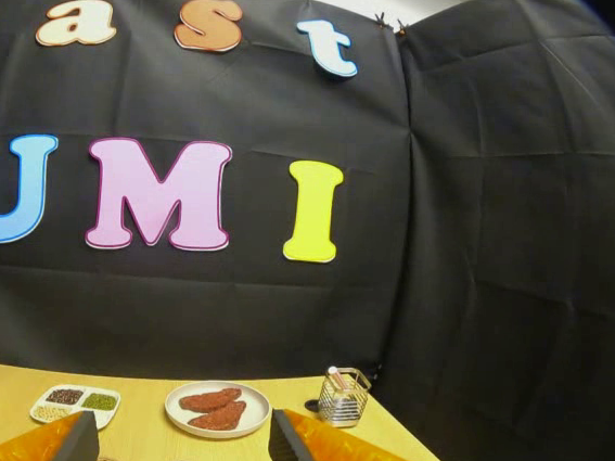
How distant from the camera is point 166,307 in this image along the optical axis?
77.6 centimetres

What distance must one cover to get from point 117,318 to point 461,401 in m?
0.960

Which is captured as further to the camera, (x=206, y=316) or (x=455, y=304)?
(x=455, y=304)

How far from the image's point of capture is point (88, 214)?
2.316 ft

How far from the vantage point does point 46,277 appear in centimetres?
65.5

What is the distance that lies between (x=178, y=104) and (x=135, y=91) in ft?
0.392

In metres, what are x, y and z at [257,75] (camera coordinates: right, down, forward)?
(-0.103, -0.496, 0.902)

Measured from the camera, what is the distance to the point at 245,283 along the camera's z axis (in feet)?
2.825

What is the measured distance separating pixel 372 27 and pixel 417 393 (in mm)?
1396

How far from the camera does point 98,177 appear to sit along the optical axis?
2.359 feet

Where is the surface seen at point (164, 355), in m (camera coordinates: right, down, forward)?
(-0.339, 0.352, 0.768)

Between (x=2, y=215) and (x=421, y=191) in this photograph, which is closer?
(x=2, y=215)

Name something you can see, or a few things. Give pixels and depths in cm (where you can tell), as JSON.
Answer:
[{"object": "white plate", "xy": [218, 407], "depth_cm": 55.9}, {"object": "wire holder", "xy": [342, 397]}]

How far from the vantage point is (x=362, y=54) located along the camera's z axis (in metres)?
1.066

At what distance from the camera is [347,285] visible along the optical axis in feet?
3.235

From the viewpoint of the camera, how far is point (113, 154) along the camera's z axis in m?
0.735

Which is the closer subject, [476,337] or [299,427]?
[299,427]

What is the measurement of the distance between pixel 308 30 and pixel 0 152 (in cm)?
99.0
